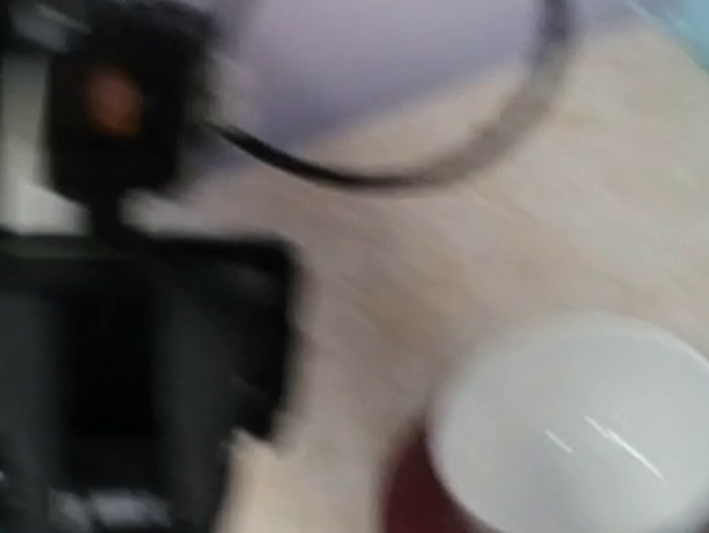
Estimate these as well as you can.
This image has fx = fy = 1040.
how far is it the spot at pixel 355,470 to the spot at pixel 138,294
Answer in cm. 29.1
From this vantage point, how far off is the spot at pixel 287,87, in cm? 80.0
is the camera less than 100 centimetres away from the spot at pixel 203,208 yes
